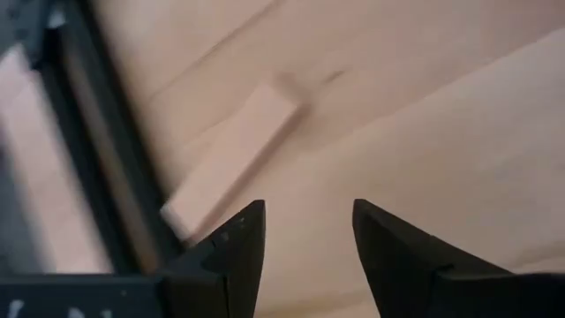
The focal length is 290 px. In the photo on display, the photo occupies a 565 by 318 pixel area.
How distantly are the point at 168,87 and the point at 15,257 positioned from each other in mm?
256

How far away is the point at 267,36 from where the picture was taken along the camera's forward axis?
6.84 inches

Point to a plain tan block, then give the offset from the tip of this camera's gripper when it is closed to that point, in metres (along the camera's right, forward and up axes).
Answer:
[235, 155], offset (-0.041, 0.069, 0.023)

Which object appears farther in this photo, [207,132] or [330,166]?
[207,132]

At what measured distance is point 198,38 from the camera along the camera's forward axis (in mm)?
193

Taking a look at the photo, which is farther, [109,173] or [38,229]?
[38,229]

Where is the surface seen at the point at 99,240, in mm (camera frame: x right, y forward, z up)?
(-144, 219, -61)

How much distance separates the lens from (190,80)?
198 mm

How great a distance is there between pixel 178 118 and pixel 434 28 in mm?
167

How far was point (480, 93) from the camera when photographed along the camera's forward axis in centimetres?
13.5

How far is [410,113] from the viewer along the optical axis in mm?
147

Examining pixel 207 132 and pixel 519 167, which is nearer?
pixel 519 167

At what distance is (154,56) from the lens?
0.685 ft

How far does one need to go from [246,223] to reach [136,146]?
0.535 feet

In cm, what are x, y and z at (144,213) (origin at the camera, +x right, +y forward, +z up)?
(-9.9, 20.0, -3.6)

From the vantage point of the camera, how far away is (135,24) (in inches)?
8.39

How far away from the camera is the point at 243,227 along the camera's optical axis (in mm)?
77

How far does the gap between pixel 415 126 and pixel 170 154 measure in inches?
6.45

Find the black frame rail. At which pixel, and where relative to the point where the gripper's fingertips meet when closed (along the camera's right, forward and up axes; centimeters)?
(124,148), offset (-12.5, 9.4, 2.8)
